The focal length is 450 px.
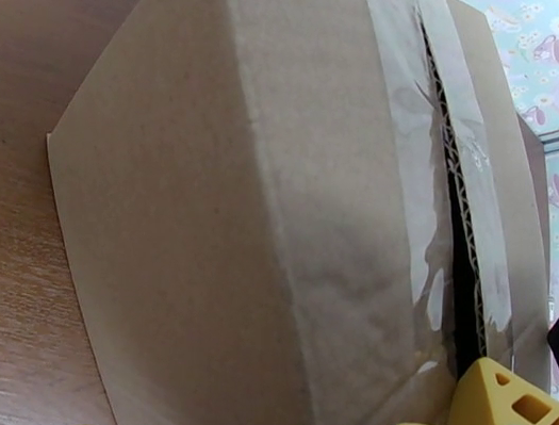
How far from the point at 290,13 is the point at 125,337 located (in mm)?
125

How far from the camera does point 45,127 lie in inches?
7.79

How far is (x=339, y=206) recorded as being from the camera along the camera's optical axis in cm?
9.2

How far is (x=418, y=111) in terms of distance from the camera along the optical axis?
113 mm

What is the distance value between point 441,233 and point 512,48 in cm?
56.0

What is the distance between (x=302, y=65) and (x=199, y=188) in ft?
0.114

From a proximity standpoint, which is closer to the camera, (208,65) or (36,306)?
(208,65)

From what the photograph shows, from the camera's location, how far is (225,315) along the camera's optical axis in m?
0.099

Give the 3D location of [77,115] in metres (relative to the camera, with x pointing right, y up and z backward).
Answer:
(-0.077, 0.037, -0.156)

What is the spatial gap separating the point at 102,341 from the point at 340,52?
0.153 m

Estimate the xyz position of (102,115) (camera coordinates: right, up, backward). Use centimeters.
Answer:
(-5.7, 3.2, -13.7)

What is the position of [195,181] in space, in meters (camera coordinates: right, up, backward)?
(-0.019, 0.007, -0.099)

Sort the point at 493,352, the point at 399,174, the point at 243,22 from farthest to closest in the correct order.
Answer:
1. the point at 493,352
2. the point at 399,174
3. the point at 243,22

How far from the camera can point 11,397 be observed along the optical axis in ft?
0.551

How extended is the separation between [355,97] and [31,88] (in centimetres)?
17.5

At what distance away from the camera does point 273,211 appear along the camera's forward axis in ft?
0.271

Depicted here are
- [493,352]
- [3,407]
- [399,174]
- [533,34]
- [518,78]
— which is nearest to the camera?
[399,174]

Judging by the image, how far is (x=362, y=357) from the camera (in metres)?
0.091

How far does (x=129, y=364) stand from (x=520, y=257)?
0.493ft

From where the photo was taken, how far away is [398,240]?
0.102m

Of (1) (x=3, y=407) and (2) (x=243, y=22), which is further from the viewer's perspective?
(1) (x=3, y=407)

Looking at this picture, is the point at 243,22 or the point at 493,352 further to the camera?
the point at 493,352

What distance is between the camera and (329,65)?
95 mm
